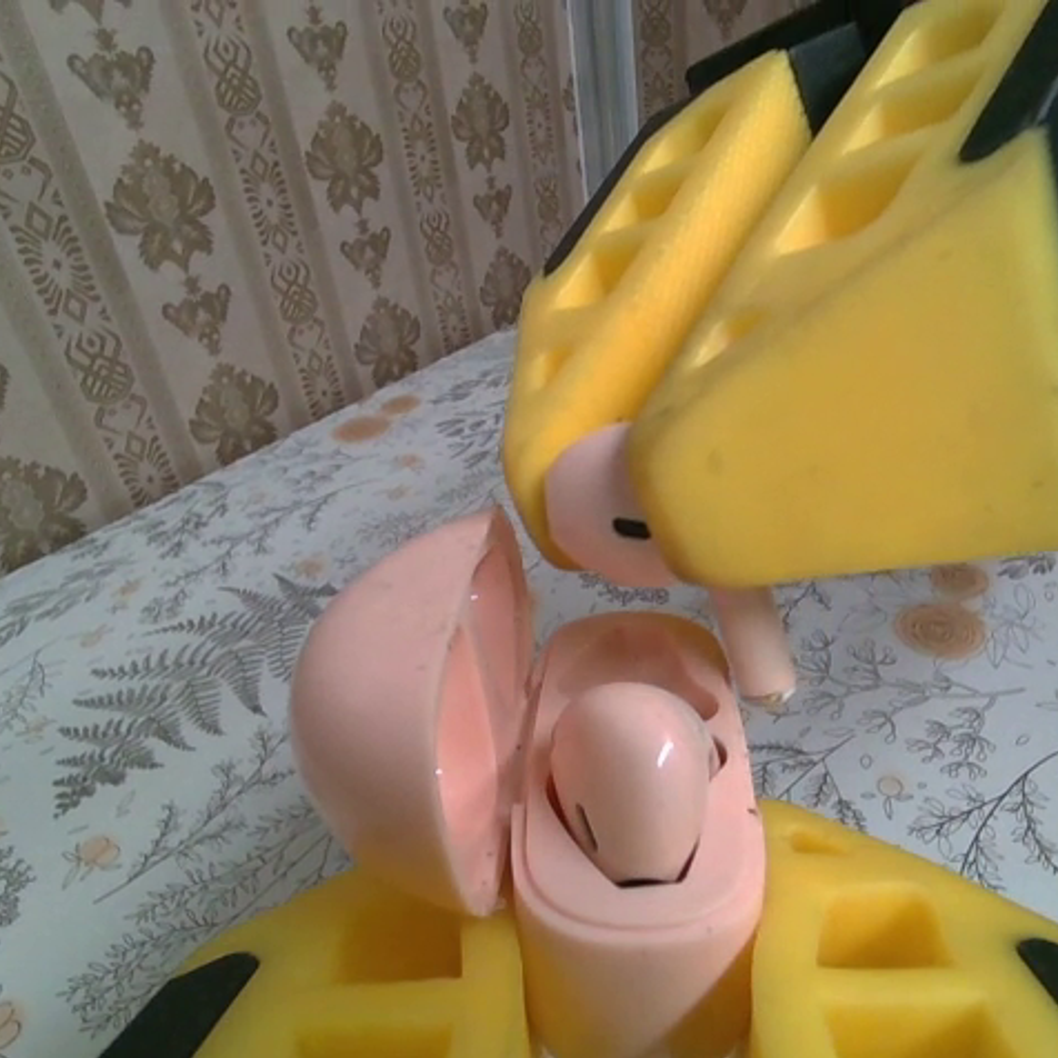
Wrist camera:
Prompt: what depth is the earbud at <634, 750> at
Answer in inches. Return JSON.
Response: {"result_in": 2.5}

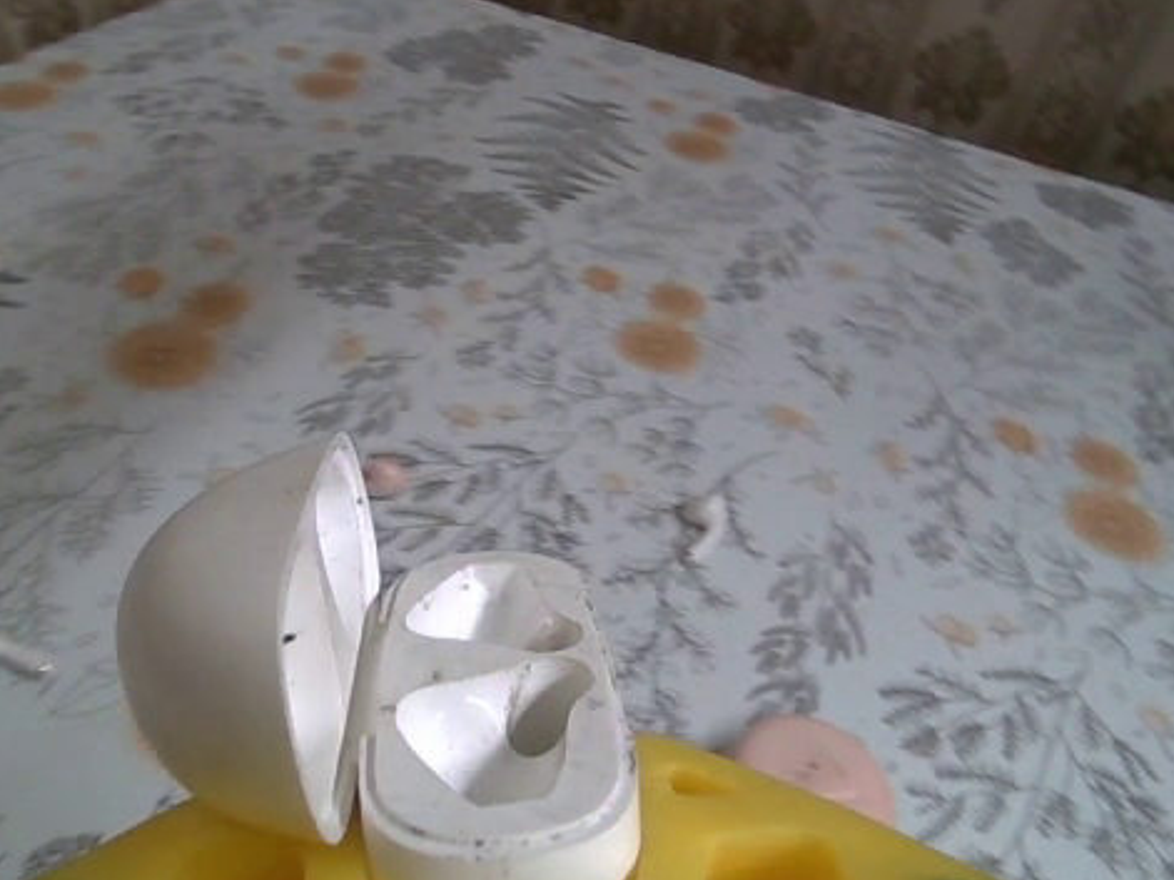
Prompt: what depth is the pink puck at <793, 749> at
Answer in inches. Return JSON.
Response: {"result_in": 11.1}

